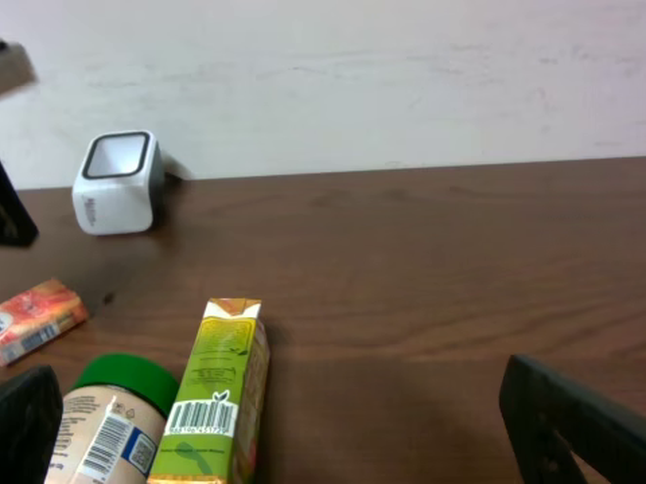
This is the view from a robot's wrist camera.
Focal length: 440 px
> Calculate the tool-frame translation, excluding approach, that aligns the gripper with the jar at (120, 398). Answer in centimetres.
The sideways and vertical offset from the gripper's axis to the jar at (120, 398) is 7.9 centimetres to the left and 9.6 centimetres down.
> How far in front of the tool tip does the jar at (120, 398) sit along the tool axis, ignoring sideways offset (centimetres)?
Ignoring sideways offset, the jar at (120, 398) is ahead of the fingertips along the gripper's pointing direction by 9.8 centimetres.
